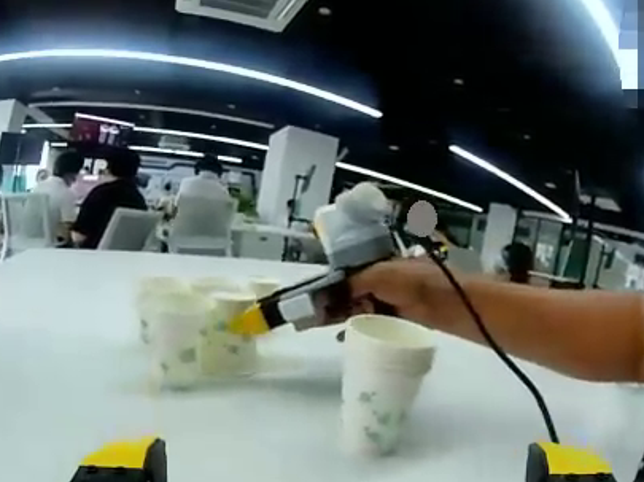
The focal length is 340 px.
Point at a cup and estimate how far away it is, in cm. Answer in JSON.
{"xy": [387, 349], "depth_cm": 22.8}
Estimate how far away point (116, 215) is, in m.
1.386
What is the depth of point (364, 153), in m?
5.007
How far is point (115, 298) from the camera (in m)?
0.493
